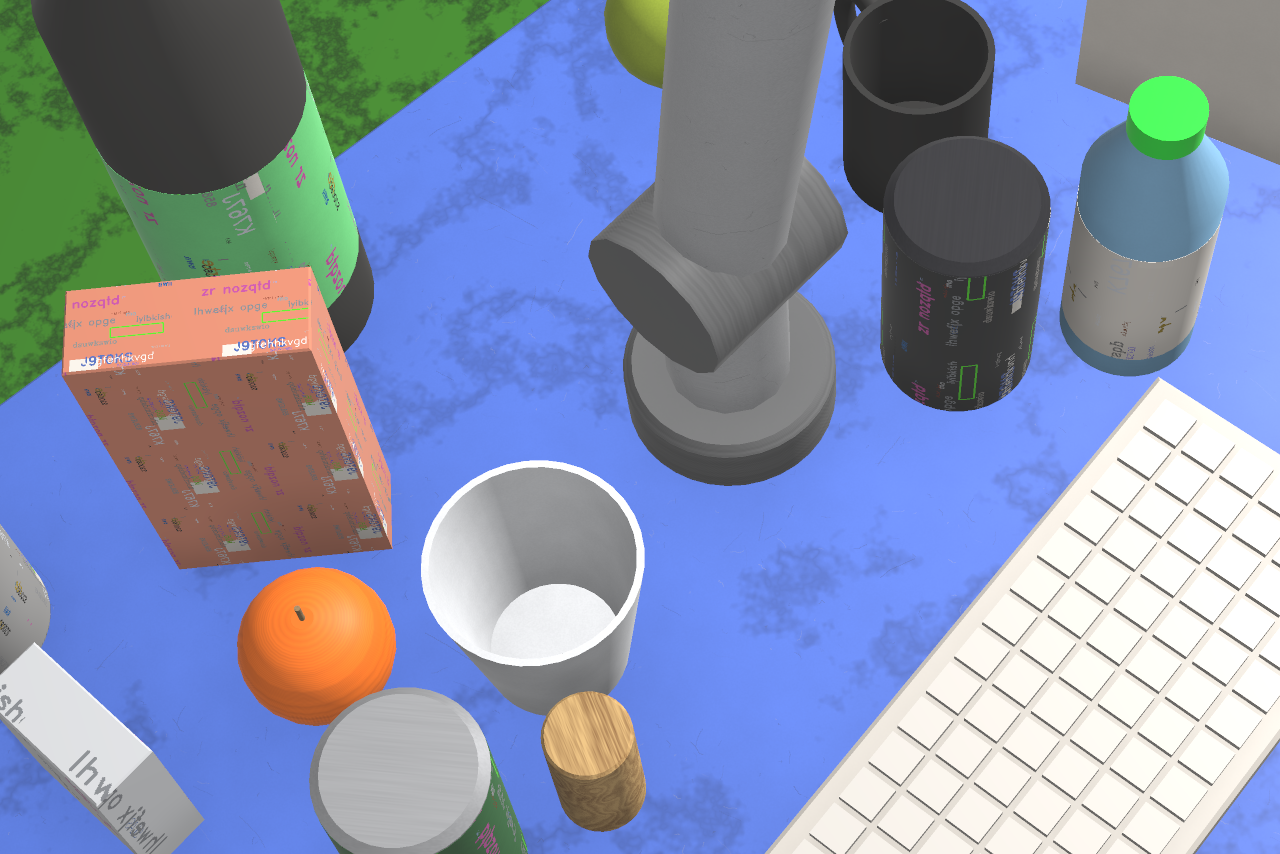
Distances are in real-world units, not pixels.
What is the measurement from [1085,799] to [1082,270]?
0.22 m

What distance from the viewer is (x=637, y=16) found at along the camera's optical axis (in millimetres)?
1091

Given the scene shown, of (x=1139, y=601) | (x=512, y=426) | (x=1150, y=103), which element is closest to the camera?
(x=1150, y=103)

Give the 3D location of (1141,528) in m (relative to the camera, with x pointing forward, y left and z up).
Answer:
(1.001, -0.208, -0.042)

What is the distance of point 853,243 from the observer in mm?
1091

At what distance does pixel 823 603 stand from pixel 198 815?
10.69 inches

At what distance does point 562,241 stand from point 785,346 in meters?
0.15

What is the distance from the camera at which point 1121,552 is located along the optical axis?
39.12 inches

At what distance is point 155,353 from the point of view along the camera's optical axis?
0.89 m

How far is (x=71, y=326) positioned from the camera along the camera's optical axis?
894 millimetres

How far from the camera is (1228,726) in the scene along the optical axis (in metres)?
0.96

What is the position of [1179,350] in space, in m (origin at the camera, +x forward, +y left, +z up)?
(1.045, -0.234, 0.033)

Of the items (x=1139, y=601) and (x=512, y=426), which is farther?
(x=512, y=426)

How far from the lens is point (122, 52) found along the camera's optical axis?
2.853 feet

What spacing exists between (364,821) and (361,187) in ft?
1.22

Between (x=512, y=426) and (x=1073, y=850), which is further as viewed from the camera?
(x=512, y=426)

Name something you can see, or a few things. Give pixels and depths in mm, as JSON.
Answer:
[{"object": "bottle", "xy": [1144, 232], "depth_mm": 949}]

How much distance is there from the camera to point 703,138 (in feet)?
2.68
